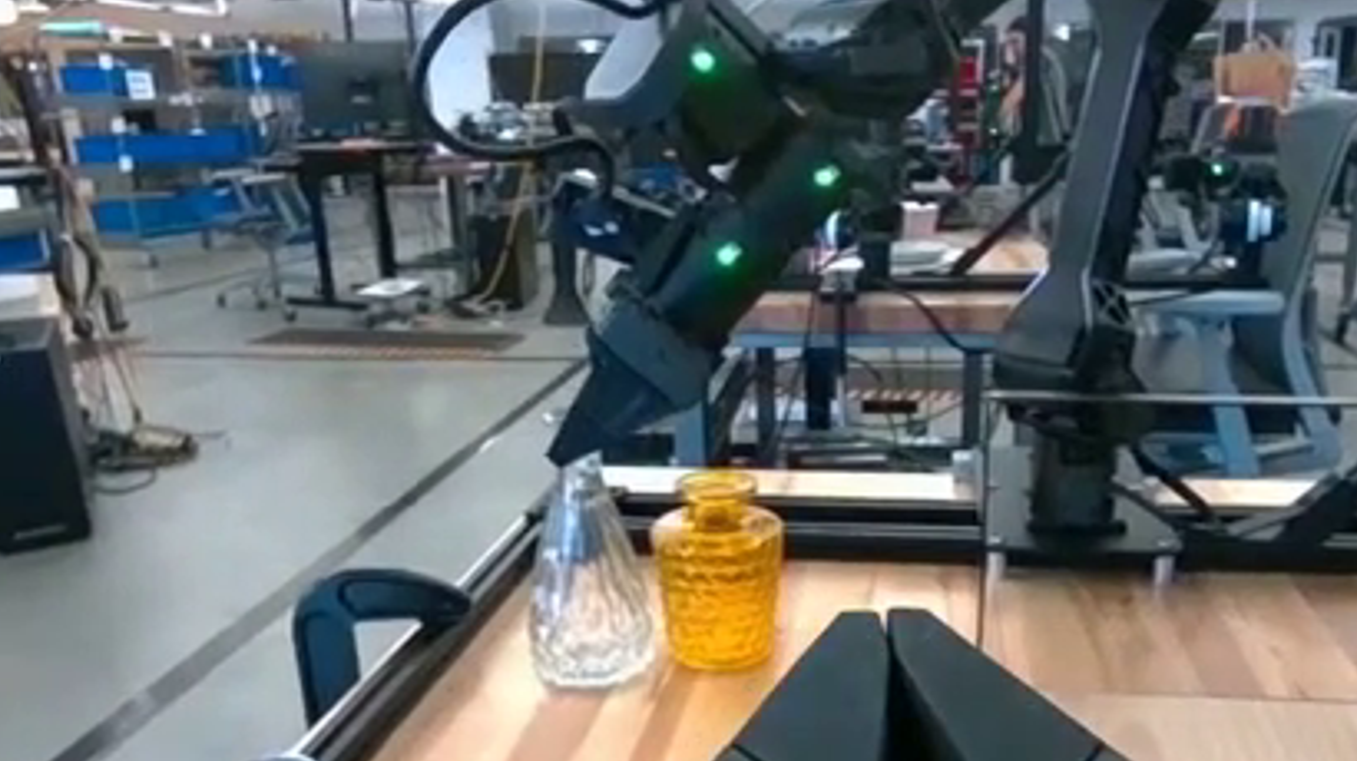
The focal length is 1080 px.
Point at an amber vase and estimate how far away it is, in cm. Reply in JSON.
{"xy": [716, 537], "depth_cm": 58.9}
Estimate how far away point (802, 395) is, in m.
3.019
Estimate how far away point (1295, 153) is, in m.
1.950
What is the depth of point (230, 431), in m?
4.143
